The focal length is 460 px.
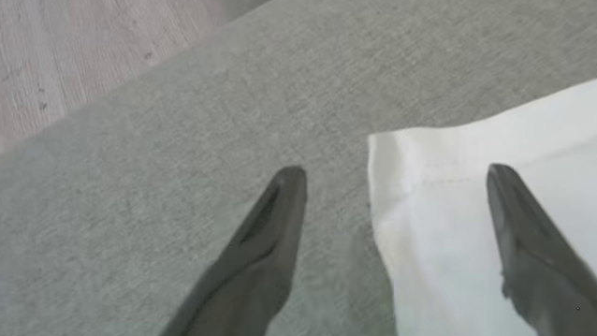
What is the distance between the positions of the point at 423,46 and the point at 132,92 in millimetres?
110

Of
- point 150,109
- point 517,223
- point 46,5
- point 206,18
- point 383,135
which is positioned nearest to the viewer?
point 517,223

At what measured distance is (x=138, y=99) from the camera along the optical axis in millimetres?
182

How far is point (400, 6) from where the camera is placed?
160 mm

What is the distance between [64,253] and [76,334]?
2.7 cm

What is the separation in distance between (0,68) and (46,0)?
0.434ft

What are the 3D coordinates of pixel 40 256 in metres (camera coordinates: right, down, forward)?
(-0.079, 0.027, 0.161)

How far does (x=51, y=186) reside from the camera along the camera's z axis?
0.175 metres

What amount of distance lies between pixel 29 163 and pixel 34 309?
5.9cm

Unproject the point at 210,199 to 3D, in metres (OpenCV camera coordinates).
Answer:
(-0.026, 0.009, 0.147)

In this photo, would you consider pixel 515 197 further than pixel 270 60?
No

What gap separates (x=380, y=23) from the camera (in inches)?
6.25

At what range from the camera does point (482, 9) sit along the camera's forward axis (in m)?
0.146

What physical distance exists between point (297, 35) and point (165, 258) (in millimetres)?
88

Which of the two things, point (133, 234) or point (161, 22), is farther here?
point (161, 22)

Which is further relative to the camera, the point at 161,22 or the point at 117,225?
the point at 161,22

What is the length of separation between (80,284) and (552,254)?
5.22 inches

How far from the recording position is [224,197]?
5.73 inches

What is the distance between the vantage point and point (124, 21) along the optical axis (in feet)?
2.417

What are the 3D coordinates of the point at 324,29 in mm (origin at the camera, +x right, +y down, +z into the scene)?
(9, -51, 167)

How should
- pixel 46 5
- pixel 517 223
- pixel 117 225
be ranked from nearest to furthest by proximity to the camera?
pixel 517 223
pixel 117 225
pixel 46 5

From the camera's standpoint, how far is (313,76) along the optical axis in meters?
0.157

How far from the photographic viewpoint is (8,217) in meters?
0.175
